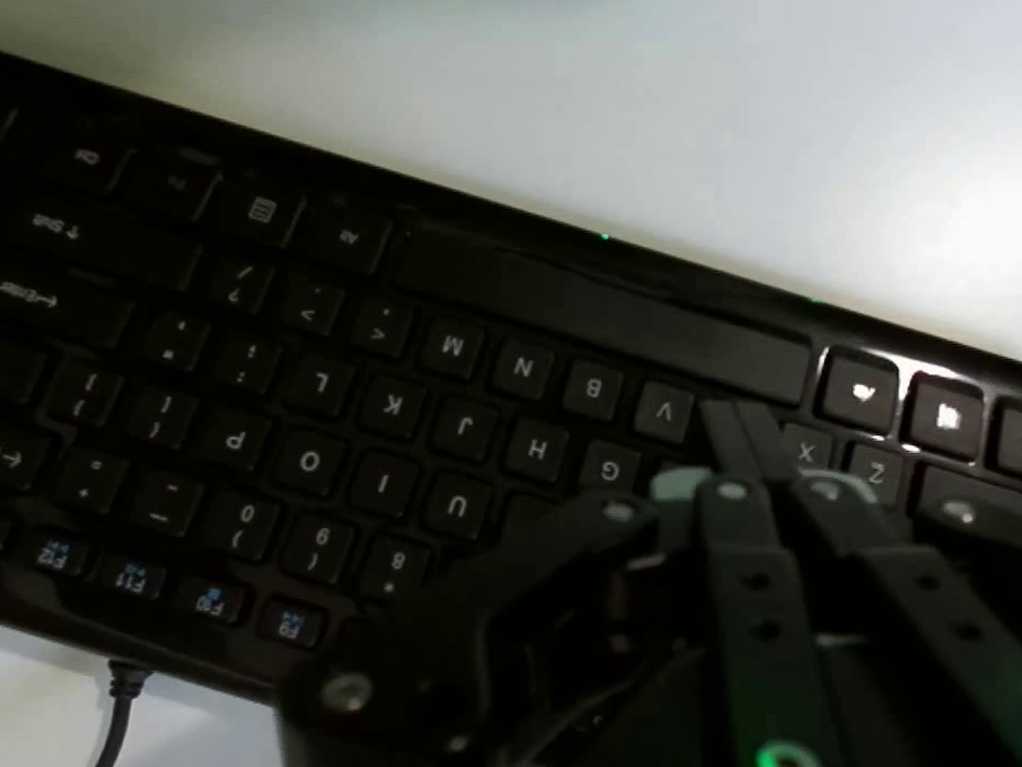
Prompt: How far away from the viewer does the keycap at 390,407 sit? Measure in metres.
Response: 0.204

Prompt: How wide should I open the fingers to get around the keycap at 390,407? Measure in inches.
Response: 0.6

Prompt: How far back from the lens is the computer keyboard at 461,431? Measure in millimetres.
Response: 204

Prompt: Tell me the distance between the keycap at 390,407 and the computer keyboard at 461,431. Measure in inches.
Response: 0.7

